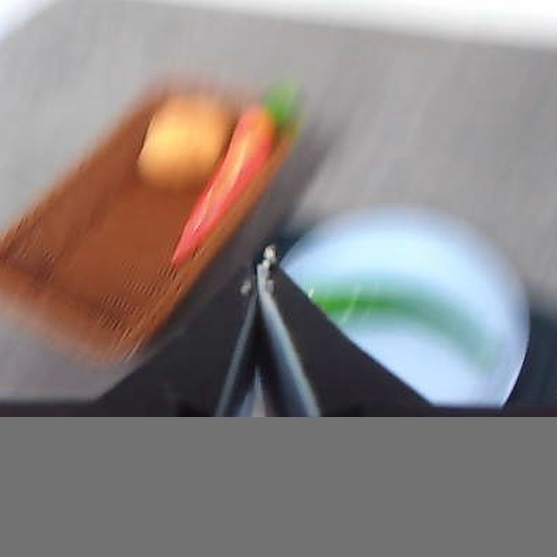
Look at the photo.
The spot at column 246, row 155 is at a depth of 59.7 centimeters.
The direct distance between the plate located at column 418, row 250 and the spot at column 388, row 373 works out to 48.6 centimeters.
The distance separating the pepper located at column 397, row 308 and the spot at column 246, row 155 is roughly 19.3 centimeters.
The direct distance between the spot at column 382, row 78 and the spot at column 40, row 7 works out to 58.5 centimeters.
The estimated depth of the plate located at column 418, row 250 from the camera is 56.5 centimeters.
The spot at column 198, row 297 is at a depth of 58.0 centimeters.
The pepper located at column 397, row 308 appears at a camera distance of 53.1 centimeters.
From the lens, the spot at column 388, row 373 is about 9.1 centimeters away.
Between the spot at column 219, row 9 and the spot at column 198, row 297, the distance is 48.9 centimeters.
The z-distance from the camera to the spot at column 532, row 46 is 74.1 centimeters.
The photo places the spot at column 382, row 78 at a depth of 74.7 centimeters.
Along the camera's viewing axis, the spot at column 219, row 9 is 90.3 centimeters out.
